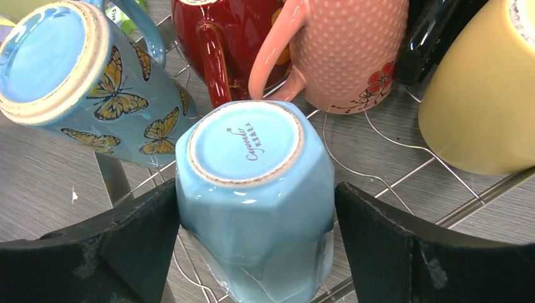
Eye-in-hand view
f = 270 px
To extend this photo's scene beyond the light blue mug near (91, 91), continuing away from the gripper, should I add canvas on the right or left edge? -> left
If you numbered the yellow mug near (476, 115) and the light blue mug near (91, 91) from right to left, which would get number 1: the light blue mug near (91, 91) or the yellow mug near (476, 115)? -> the yellow mug
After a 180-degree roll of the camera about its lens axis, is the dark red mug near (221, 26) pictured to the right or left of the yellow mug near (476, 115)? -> right
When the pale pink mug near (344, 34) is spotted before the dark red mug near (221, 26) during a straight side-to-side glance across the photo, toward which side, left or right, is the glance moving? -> left
